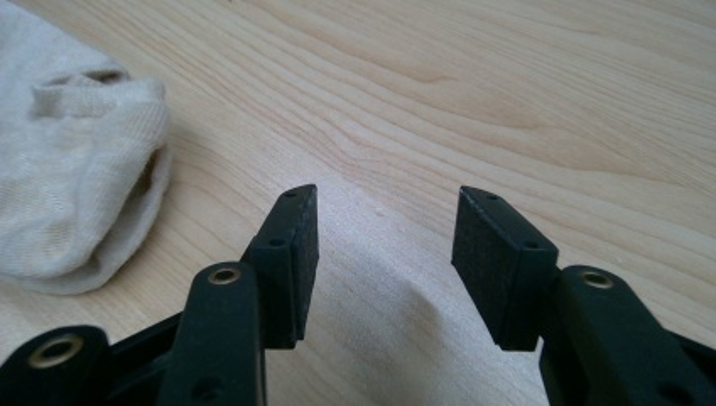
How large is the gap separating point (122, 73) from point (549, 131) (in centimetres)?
18.6

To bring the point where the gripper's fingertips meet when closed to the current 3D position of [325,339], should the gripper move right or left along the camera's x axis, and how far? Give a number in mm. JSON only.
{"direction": "left", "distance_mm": 19}

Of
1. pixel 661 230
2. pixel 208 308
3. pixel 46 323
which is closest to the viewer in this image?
pixel 208 308

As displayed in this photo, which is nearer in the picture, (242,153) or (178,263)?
(178,263)

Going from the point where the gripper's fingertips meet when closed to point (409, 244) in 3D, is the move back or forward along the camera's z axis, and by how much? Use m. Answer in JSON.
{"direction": "forward", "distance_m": 0.019}

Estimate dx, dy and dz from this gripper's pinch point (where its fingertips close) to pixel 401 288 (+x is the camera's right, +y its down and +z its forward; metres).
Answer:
(0.006, 0.022, 0.010)

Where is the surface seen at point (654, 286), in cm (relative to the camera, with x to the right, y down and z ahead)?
(10.4, 3.0, 12.8)

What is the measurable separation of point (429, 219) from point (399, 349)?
4.9 cm

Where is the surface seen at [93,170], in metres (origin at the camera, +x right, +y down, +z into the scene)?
(-0.079, -0.010, 0.110)

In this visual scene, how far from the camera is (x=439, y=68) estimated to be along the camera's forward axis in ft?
0.62

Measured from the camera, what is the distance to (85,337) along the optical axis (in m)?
0.06

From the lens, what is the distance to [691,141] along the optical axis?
0.562 feet

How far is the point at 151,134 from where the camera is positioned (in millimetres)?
120

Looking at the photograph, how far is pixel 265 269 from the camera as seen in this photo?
7.1cm

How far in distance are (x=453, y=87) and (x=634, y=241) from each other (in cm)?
10.2

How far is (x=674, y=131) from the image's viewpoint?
17.5 cm

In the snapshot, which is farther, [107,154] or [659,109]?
[659,109]

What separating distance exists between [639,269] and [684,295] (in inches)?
0.60

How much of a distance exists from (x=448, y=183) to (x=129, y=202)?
11.7 cm

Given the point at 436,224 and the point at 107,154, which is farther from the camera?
the point at 436,224

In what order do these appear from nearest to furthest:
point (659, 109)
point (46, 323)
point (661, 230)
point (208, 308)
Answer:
point (208, 308), point (46, 323), point (661, 230), point (659, 109)

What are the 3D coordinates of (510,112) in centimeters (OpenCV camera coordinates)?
(7.3, -4.3, 17.4)

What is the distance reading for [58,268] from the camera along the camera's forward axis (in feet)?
0.34

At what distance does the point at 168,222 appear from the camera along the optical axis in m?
0.13

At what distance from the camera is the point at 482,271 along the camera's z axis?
8.4 cm

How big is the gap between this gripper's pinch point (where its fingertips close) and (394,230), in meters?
0.02

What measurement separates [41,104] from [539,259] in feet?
0.54
